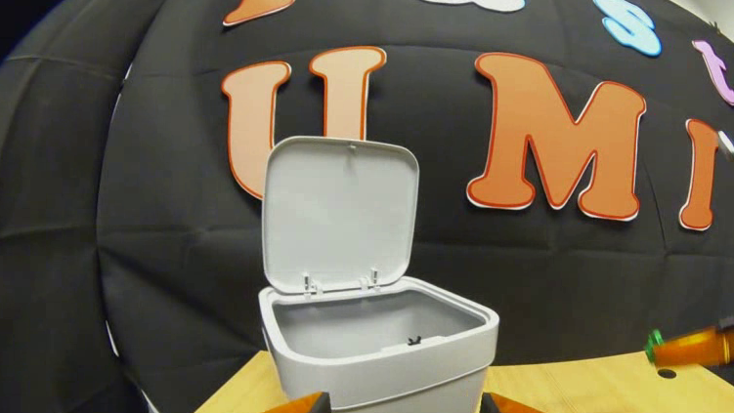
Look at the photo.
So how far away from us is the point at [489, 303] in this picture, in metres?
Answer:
0.584
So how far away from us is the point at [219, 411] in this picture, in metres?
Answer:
0.448
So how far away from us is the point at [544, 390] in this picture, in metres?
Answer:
0.489
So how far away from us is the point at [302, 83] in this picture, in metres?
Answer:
0.585
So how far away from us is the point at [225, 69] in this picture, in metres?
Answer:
0.617
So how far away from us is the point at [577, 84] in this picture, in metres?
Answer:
0.481
